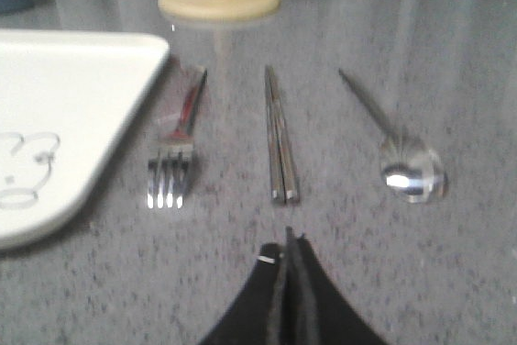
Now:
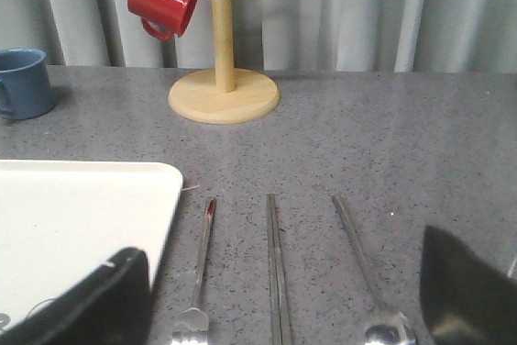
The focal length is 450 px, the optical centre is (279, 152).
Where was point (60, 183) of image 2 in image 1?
[32, 53]
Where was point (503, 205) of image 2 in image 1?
out of view
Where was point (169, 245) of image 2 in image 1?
[151, 100]
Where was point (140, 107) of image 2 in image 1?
[127, 8]
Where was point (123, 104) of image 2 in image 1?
[108, 5]
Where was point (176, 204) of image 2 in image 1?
[161, 64]
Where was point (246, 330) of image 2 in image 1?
[238, 163]
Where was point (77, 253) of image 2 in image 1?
[44, 102]
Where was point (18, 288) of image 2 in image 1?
out of view
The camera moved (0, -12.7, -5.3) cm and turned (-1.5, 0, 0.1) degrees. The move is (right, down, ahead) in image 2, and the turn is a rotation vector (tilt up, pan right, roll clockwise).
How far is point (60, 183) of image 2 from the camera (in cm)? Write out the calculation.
In image 1: (32, 53)
Lens distortion: small
Without the rotation = (32, 53) rotated by (1.5, 0, -0.1) degrees = (30, 41)
Disparity in y = 41 - 183 = -142 px
Pixels from centre = 41 - 152 = -111 px
Depth = (focal length * move down - pixels from centre * move ahead) / disparity = (450 * (-12.7) - (-111) * (-5.3)) / (-142) = (-5715 - 588.3) / (-142) = -6303.3 / (-142) = 44.4 cm
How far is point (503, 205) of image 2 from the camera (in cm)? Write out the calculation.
In image 1: out of view, so can't triangulate
Estimated depth: about 44.2 cm
